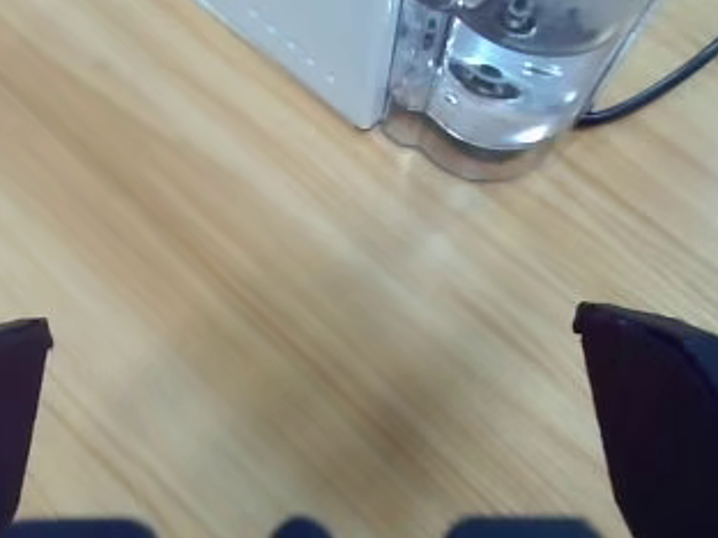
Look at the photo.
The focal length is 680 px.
Question: The spot at column 49, row 313 is how far from the camera? (in metres)
Answer: 0.274m

Question: I'm wondering how far the spot at column 344, row 111 is from the spot at column 49, row 313. (in metres)
Answer: 0.155m

Question: Say which is more distant from the camera: the spot at column 136, row 293 or the spot at column 187, row 42.
Answer: the spot at column 187, row 42

Question: Camera-to-spot at column 67, row 139 range? (in metres)
Answer: 0.308m

Question: The spot at column 256, row 477 — depth? (in metres)
Answer: 0.253m

